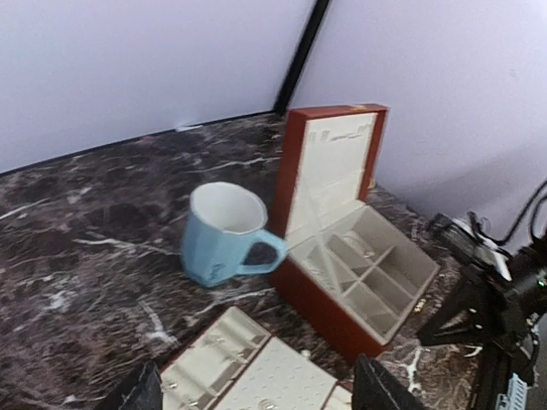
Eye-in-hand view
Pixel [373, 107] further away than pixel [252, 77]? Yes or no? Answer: no
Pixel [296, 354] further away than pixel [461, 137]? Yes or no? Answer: no
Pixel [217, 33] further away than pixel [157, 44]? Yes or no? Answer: yes
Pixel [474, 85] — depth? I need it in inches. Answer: 26
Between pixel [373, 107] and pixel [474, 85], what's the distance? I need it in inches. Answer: 15
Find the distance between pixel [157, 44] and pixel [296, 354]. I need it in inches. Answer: 21
